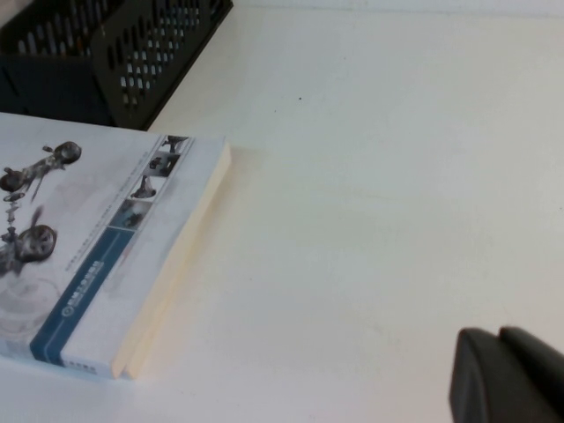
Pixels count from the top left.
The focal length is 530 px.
If I'm looking through this camera, how far away is the spot at pixel <161, 128>?
A) 2.662 m
B) 0.837 m
C) 0.470 m
D) 1.493 m
C)
Range to the spot at pixel <284, 38>?
A) 1.841 m
B) 0.554 m
C) 1.010 m
B)
how far away is the spot at pixel <172, 248> from the camera in this shot
A) 0.080 m
B) 0.164 m
C) 0.337 m
C)
Kindly provide the distance between the spot at pixel <468, 174> and the spot at pixel <172, 248>.
A) 0.225 m
B) 0.447 m
A)
The spot at pixel <218, 184> — depth?
A) 1.188 m
B) 0.683 m
C) 2.064 m
D) 0.393 m
D)
camera to the spot at pixel <272, 377> distance pls
A) 0.307 m
B) 0.680 m
C) 1.014 m
D) 0.457 m
A)
camera to the spot at pixel <468, 174> distance pls
A) 0.272 m
B) 0.402 m
B)
